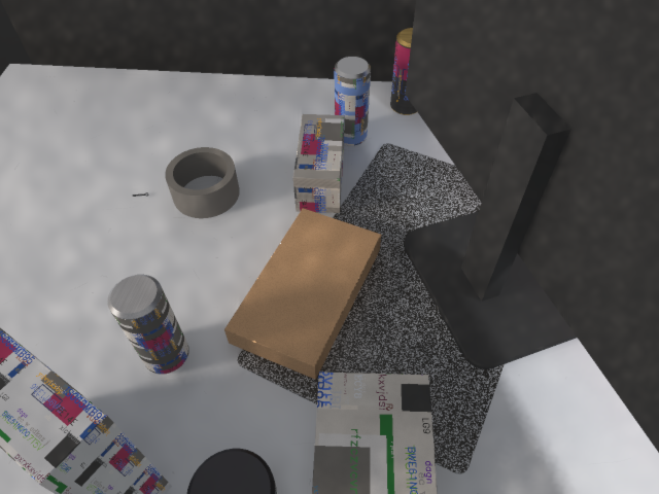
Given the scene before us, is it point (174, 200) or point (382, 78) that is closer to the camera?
point (174, 200)

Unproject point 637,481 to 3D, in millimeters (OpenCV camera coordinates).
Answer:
(321, 244, 554)

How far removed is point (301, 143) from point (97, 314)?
0.352m

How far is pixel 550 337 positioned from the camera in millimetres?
645

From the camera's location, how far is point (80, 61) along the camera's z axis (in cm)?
109.1

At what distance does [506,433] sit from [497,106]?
355 mm

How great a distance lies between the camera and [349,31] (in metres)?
0.988

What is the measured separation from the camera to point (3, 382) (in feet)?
1.378

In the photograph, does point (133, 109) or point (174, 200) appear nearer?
point (174, 200)

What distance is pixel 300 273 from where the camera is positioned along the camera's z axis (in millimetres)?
676

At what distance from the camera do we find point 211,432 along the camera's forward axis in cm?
59.3

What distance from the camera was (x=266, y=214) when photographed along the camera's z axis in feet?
2.578

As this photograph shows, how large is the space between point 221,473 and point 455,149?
18.32 inches

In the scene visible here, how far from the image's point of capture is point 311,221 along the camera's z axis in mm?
728

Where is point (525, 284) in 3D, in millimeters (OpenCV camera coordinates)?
(253, 49, 691)

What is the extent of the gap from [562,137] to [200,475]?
0.466 metres
